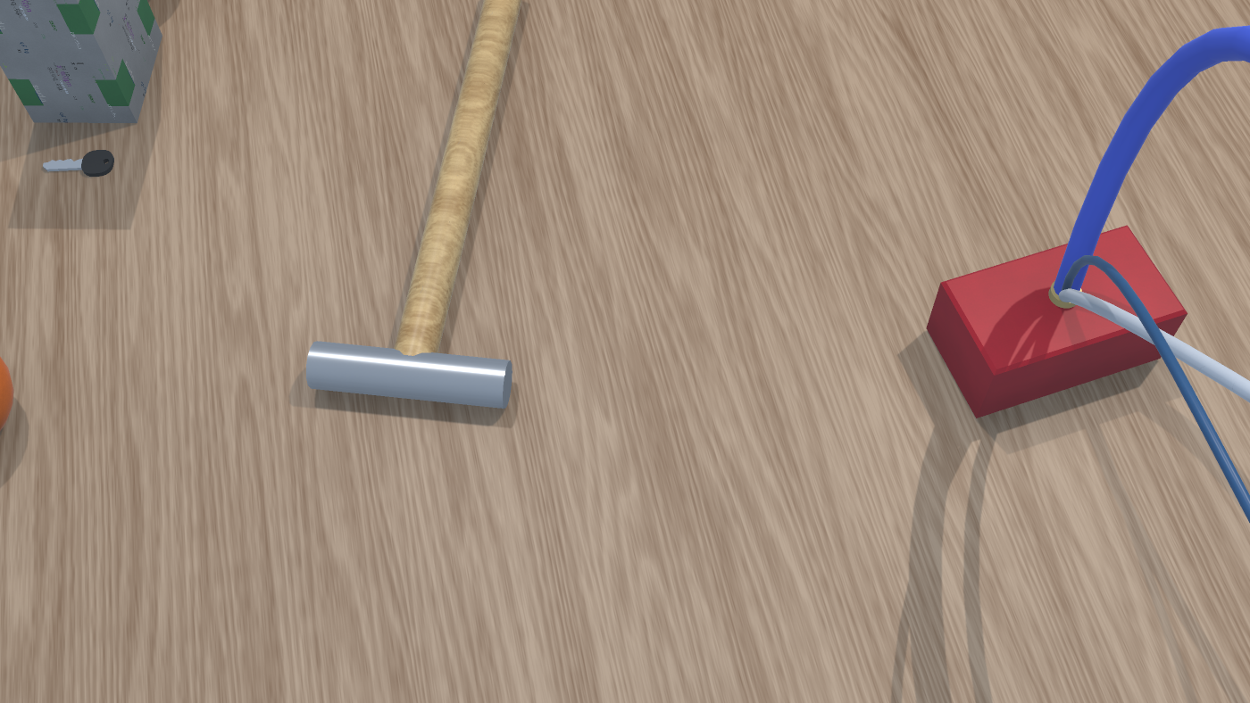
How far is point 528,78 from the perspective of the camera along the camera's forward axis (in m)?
0.877

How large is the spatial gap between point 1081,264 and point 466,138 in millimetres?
373

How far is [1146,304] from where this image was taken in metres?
0.714

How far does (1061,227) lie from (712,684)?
0.354 metres

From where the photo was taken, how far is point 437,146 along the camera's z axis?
848mm

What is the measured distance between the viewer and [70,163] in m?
0.843

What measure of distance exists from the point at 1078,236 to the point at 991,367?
79 mm

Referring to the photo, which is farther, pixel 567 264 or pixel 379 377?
pixel 567 264

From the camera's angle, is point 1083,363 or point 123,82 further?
point 123,82

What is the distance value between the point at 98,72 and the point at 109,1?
44 mm

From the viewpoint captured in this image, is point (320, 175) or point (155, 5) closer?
point (320, 175)

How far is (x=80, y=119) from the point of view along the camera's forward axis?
0.861m

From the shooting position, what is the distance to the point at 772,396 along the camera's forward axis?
0.747 m

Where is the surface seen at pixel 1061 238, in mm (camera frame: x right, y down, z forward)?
(261, -67, 800)

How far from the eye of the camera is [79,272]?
802mm

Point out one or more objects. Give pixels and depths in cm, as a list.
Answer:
- key [86,164]: 84.2 cm

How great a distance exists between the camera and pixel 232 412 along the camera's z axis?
0.749 meters

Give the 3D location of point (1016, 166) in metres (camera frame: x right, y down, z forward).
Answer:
(0.243, -0.115, 0.830)
